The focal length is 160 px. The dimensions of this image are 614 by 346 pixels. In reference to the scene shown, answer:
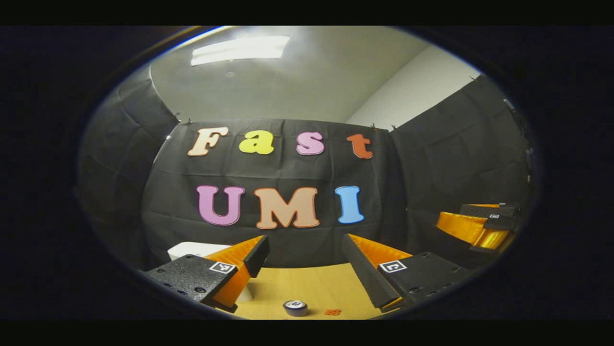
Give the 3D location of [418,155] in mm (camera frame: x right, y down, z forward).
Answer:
(679, -129, 737)

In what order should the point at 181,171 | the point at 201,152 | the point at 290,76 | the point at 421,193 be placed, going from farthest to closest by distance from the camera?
the point at 290,76 → the point at 201,152 → the point at 181,171 → the point at 421,193

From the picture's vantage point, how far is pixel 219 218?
71.8cm

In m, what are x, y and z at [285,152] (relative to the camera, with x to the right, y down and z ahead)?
(-0.140, -0.168, 0.977)

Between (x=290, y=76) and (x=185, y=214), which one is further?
(x=290, y=76)

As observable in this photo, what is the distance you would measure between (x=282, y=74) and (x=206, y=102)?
5.415 ft

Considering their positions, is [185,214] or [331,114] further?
[331,114]

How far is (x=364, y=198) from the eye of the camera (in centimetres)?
84.2

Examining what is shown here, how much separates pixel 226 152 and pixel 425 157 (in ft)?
4.060

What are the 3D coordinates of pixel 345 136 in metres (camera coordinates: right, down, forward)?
(0.296, -0.329, 1.100)

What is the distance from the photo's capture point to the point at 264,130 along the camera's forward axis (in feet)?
3.428

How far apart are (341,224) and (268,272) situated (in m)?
0.547

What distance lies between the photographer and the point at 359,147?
1.034 meters

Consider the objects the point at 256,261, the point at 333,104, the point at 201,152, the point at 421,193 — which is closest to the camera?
the point at 256,261

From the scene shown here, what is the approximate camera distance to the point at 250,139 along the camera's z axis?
0.978 meters

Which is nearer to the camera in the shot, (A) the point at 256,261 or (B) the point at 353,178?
(A) the point at 256,261

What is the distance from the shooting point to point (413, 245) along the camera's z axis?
56.4cm

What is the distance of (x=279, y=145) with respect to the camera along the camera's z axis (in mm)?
994

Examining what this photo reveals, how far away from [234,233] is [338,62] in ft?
8.762

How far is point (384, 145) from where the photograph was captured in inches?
42.49

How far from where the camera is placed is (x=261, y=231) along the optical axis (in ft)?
2.451

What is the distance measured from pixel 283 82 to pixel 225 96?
3.767 ft

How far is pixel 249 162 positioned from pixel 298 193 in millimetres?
372
